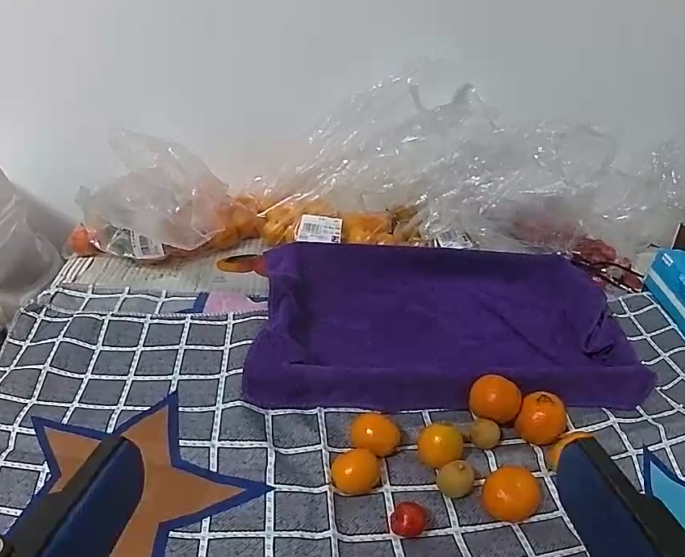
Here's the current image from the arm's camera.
> Give the 3D distance separating the surface at x=368, y=16 and the surface at x=260, y=170.
248 mm.
> Give the 3D distance separating the surface at x=595, y=178 and the surface at x=21, y=122.
766 mm.
> Give the 3D distance separating the surface at x=563, y=14 and the surface at x=41, y=536.
735 mm.
> In terms of distance from the camera, does the surface at x=632, y=545 exceed the surface at x=563, y=14? Write 1 for yes and 0 for no.
0
> Which is at a greater distance from the camera, the surface at x=595, y=178 or the surface at x=260, y=170?
The surface at x=260, y=170.
> is the surface at x=21, y=122 closer than 1000 mm to the camera
Write 1 for yes and 0 for no.
1
